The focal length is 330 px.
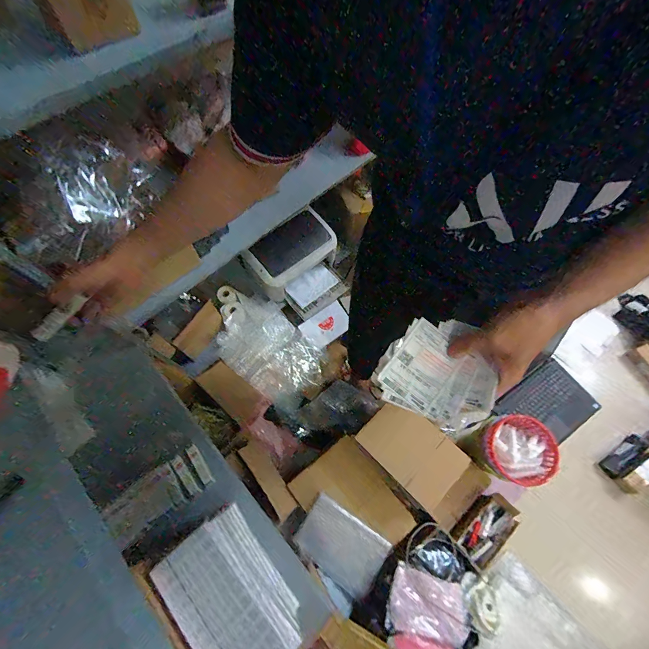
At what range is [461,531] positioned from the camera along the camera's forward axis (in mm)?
1080

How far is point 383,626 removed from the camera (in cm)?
88.1

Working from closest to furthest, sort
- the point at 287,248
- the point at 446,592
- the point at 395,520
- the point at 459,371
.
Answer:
the point at 459,371 < the point at 446,592 < the point at 395,520 < the point at 287,248

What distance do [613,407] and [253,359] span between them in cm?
152.3

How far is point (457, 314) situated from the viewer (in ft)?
1.422

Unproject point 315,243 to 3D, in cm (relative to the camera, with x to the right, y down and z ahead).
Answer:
(-3.7, -32.8, 133.8)

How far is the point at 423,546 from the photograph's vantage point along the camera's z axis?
100.2cm

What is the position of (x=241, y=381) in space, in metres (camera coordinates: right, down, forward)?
(-0.323, 0.221, 1.282)

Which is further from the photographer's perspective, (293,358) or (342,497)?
(293,358)

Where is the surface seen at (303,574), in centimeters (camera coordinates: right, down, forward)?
(-6.0, 72.5, 95.5)

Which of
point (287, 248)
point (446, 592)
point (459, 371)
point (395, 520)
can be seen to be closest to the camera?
point (459, 371)

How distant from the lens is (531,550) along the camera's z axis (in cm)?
125.0

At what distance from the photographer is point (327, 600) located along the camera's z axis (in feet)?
3.026

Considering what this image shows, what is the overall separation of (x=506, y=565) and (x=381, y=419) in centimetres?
73.4

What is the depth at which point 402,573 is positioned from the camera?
36.90 inches

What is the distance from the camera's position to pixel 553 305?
361 mm

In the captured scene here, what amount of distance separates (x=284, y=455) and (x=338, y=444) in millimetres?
195

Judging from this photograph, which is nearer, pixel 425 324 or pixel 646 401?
pixel 425 324

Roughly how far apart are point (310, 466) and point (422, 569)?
17.35 inches

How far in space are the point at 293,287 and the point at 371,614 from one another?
1132 mm

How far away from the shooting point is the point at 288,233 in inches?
50.62

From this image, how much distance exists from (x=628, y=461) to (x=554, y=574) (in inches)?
20.38
